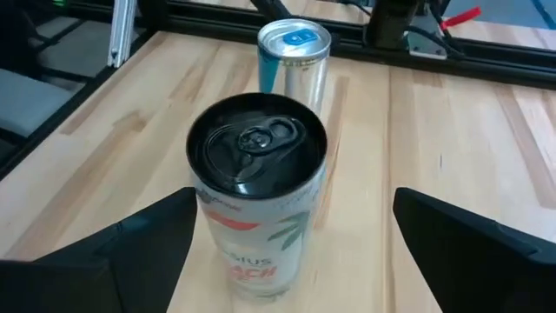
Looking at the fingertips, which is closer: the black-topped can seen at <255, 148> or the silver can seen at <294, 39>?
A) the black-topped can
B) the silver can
A)
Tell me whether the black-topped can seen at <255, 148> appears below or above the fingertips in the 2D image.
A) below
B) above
B)
